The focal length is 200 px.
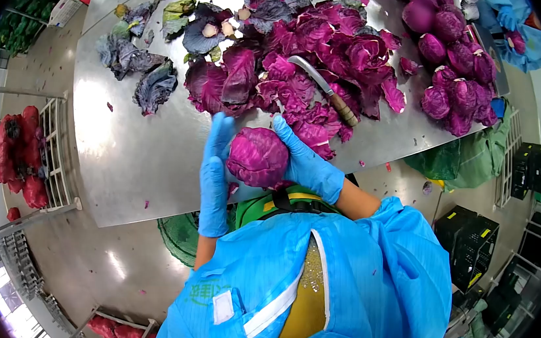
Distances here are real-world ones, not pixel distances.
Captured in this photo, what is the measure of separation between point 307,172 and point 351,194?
0.094 metres

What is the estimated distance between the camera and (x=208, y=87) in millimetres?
397

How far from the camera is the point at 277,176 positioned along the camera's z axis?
0.299 metres

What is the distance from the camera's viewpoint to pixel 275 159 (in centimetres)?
28.8

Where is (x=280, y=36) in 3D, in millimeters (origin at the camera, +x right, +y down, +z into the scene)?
(23, -295, 377)

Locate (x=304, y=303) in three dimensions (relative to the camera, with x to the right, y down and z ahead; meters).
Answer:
(0.033, 0.132, 0.163)

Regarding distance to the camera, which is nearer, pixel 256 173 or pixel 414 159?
pixel 256 173

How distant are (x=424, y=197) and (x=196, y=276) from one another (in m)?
1.754

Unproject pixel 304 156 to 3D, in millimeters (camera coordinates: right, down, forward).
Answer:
(51, -19, 304)

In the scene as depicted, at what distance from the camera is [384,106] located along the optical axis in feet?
1.410

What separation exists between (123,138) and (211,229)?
36.3 cm

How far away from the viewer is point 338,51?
1.311 ft

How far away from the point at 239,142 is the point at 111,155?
0.432 metres

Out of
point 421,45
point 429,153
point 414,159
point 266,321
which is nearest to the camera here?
point 266,321

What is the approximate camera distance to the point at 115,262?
132.4 centimetres

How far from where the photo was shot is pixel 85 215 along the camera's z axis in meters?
1.205

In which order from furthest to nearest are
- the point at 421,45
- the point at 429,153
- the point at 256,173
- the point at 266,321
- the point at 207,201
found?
the point at 429,153, the point at 421,45, the point at 207,201, the point at 256,173, the point at 266,321

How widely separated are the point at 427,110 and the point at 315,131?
0.342m

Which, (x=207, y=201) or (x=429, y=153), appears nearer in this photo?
(x=207, y=201)

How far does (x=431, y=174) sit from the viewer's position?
3.057 feet

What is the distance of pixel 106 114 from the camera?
0.428m

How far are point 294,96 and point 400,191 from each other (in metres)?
1.335

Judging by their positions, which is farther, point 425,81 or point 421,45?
point 425,81
